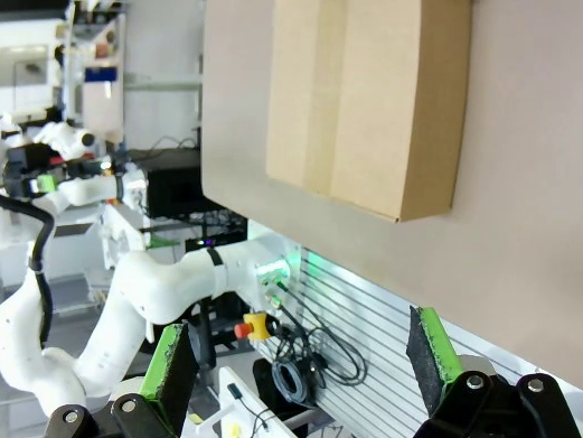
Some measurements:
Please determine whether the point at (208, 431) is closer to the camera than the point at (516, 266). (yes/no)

no

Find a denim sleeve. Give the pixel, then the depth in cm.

No denim sleeve in view, so I can't say.

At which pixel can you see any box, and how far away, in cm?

(367, 80), 41.4 centimeters

